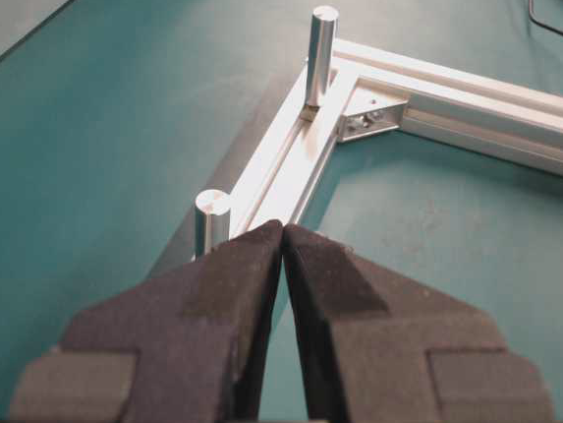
Q1. Quick one: depth of the spot at pixel (346, 222)? No need to be exact.
A1. 12 in.

Q2. In terms of distance from the camera, does the spot at pixel (79, 243) exceed the spot at pixel (486, 326)?
A2. Yep.

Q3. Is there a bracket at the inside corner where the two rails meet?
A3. Yes, there is a metal bracket in that corner.

Q4. Give me the depth of the spot at pixel (187, 196). No need to be exact.
A4. 12 in.

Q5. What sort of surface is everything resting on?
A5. A smooth teal-green surface

Q6. For my depth test, please say which of the spot at pixel (357, 270) and the silver post at (213, 220) is the farther object.
A6. The silver post at (213, 220).

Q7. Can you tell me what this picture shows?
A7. Dark gripper fingers reach toward a silver metal frame with upright cylindrical posts, joined at a corner by a bracket.

